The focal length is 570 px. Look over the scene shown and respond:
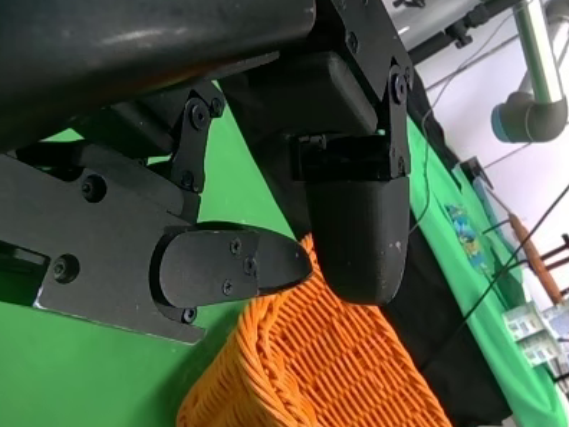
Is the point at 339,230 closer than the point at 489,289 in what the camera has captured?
Yes

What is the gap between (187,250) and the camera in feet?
0.388

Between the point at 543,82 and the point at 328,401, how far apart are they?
114.5 centimetres

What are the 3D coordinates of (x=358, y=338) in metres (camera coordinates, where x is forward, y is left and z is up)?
(0.426, -0.056, -0.094)

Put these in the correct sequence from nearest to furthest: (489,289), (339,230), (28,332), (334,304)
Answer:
1. (339,230)
2. (28,332)
3. (334,304)
4. (489,289)

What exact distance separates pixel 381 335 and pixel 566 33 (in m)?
1.351

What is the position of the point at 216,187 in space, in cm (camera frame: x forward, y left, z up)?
(48.6, 5.7, 2.2)

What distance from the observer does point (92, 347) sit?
29.8 centimetres

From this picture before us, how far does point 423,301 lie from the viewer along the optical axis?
3.005 feet

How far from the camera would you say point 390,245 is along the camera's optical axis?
5.77 inches

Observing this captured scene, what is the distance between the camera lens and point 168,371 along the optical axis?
0.335 meters

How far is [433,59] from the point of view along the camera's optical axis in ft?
5.694

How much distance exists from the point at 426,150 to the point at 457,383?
414 millimetres

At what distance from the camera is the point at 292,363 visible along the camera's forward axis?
0.422 meters

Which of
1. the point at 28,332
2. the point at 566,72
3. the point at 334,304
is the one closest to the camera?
the point at 28,332

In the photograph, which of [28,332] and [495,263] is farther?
[495,263]

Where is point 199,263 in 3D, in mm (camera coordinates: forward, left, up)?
(122, 18, -11)

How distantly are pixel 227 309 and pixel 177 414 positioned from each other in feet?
0.343

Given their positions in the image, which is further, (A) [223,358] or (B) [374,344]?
(B) [374,344]

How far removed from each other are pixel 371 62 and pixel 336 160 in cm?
2.9

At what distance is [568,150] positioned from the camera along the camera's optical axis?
1733 mm

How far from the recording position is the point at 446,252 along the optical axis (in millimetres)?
898

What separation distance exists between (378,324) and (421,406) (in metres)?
0.071
